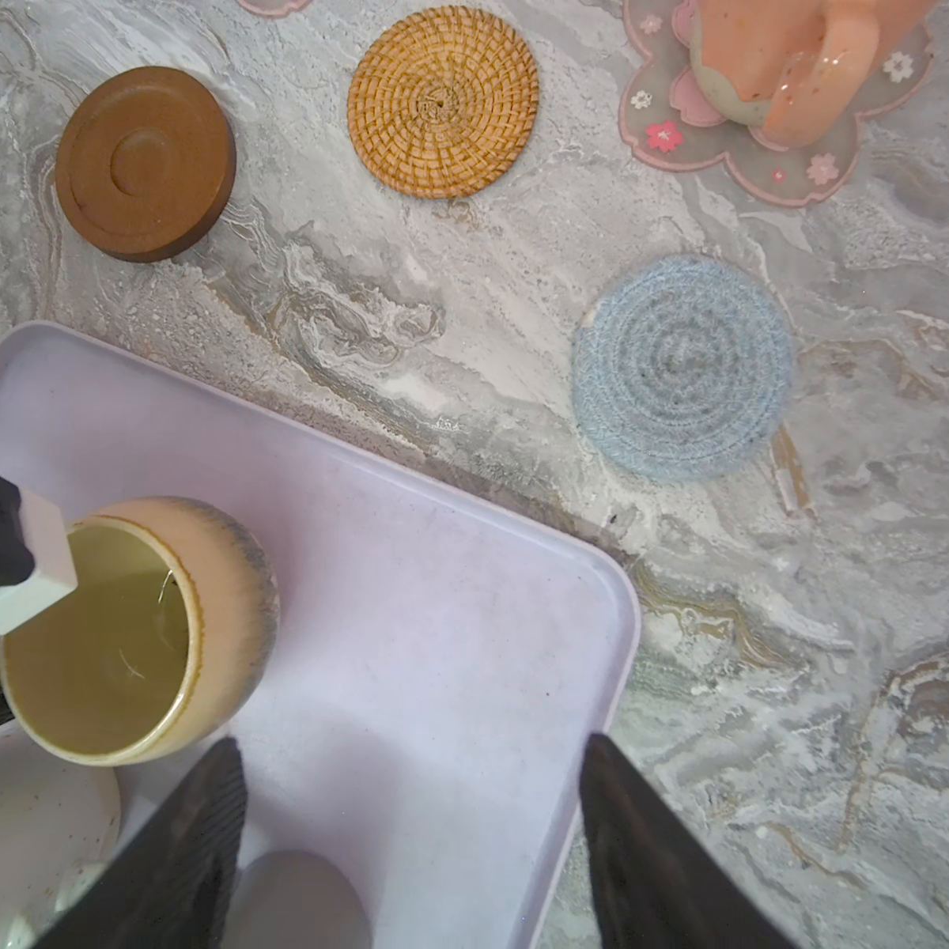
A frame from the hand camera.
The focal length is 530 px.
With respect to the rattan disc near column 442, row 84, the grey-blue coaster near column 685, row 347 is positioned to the right in the frame.
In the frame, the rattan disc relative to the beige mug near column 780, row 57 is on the left.
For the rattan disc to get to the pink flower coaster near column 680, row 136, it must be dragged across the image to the right.
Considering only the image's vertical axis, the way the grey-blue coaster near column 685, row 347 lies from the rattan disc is down.
